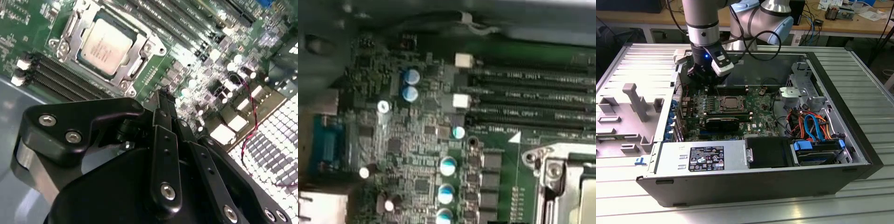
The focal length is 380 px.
**distance pixel (425, 160) and the cpu cover @ (548, 202)
Measure in cm. Just the number.**
7.1

**How far away from the viewer does pixel (371, 170) sit (cm)? Just the number.**
20.7

**Pixel (523, 93) from pixel (371, 170), distance (cm)? Just the number.**
9.1

**Estimate how far from the lens the cpu cover @ (548, 202) is. Measure in cm. Just the number.**
20.4

**I need to know: is pixel (546, 60) over 10 cm from the camera? (Y/N)**
Y

